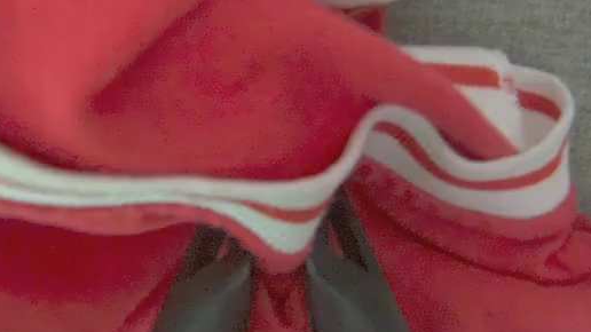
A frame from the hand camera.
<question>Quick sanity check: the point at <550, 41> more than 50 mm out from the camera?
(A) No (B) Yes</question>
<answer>B</answer>
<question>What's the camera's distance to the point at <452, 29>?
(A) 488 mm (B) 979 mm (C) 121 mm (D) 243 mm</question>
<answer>C</answer>
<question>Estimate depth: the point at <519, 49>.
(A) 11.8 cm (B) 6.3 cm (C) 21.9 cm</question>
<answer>A</answer>
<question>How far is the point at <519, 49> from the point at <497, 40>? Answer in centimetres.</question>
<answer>0.5 cm.</answer>
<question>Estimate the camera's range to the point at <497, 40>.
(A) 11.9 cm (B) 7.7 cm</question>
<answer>A</answer>
